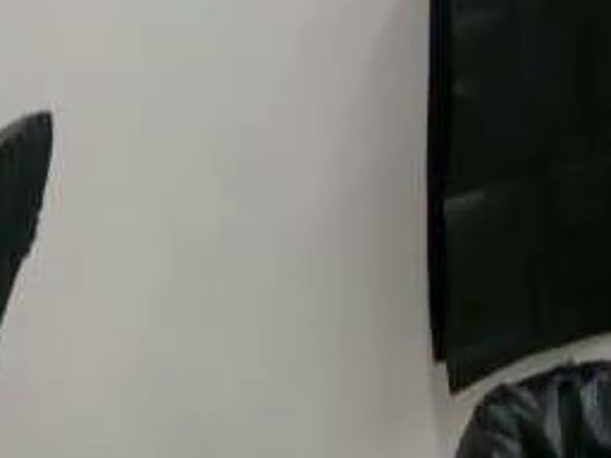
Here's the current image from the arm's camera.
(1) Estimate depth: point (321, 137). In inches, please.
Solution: 22.3in
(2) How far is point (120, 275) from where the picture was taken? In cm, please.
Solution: 58.4cm
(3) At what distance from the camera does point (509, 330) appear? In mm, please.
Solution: 590mm
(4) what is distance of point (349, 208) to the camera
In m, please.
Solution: 0.584m
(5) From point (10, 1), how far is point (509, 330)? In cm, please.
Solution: 40.3cm
